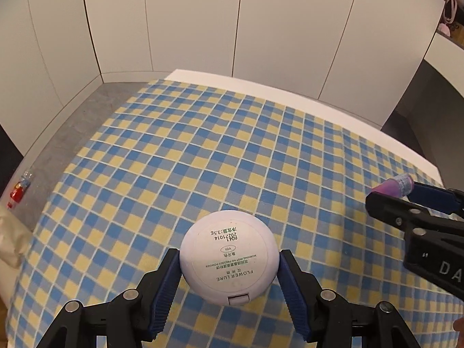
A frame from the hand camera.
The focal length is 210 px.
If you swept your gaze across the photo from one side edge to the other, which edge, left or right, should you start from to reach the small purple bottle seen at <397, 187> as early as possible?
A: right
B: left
A: right
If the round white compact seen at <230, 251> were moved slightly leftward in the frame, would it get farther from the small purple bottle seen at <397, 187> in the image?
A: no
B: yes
B: yes
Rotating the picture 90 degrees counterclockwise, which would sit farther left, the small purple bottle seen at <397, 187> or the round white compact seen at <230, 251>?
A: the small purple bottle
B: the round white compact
A: the small purple bottle
